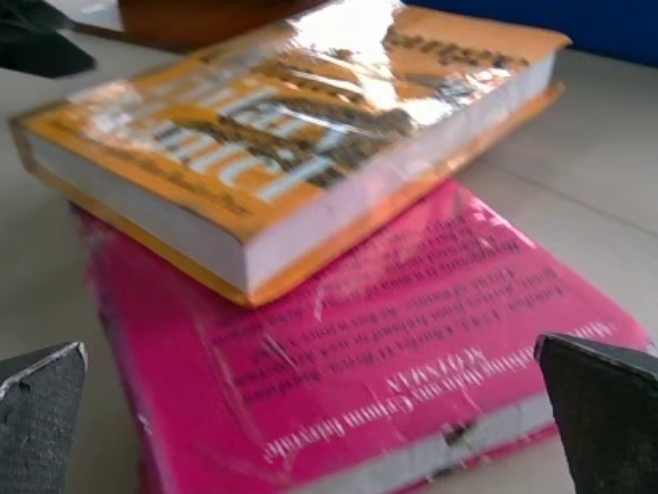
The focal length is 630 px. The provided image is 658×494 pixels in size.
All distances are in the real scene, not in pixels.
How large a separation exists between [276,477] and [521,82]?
0.817 ft

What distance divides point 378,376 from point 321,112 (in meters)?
0.136

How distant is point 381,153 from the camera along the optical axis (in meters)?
0.256

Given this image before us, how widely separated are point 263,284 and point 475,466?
0.302 feet

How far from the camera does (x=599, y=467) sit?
0.086 m

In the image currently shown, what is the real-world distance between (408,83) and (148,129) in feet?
0.409

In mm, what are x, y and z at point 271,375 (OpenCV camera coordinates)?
(-18, 41, 197)

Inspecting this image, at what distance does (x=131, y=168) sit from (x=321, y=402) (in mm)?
125

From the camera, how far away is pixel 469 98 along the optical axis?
0.989ft

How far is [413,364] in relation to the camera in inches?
7.99

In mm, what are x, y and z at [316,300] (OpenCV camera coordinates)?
(-5, 19, 227)

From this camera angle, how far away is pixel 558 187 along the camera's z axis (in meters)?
0.342

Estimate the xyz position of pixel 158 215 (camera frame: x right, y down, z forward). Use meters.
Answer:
(-0.066, -0.012, 0.238)

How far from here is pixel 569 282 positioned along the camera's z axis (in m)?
0.242

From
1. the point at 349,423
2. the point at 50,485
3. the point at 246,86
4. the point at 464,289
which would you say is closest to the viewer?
the point at 50,485

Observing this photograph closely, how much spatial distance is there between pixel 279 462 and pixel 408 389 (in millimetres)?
47

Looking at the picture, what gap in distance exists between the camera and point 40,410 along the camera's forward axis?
0.259 feet

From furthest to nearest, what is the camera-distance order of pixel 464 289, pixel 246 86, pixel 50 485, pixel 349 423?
pixel 246 86, pixel 464 289, pixel 349 423, pixel 50 485

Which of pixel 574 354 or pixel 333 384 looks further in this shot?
pixel 333 384

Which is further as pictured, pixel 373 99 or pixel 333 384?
pixel 373 99

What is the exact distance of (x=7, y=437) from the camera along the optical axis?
0.068m

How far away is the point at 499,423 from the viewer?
0.194 m
